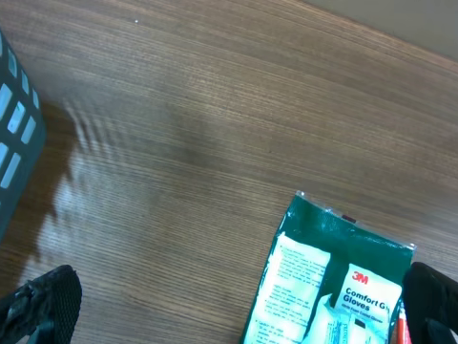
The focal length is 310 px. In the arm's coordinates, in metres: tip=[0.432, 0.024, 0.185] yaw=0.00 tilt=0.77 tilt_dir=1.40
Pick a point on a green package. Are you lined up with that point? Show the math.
Green package: at (335, 267)
Where the gripper would land if it went straight down: (204, 272)
Offset right in the image ≈ 0.121 m
Offset up in the image ≈ 0.007 m
Image right, in the arm's axes = (cos(yaw), sin(yaw)) = (cos(0.00), sin(0.00)) = (1.000, 0.000)
Image up, in the arm's axes = (-sin(yaw), cos(yaw)) = (0.000, 1.000)
Move = offset right * image right + offset up * image up = 0.121 * (1.000, 0.000) + 0.007 * (0.000, 1.000) = (0.121, 0.007) m
New position = tip + move = (0.432, 0.024) + (0.121, 0.007) = (0.553, 0.031) m
Distance to move = sqrt(0.121^2 + 0.007^2) = 0.121 m
Lined up (within 0.02 m)? 0.121 >= 0.02, so no
